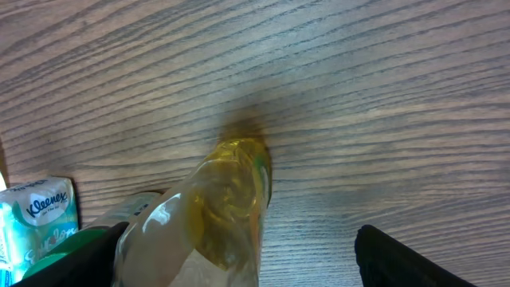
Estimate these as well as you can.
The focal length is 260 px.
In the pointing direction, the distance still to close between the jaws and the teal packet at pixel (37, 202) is 7 centimeters.
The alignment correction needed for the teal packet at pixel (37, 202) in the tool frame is 15 centimeters left and 4 centimeters down.
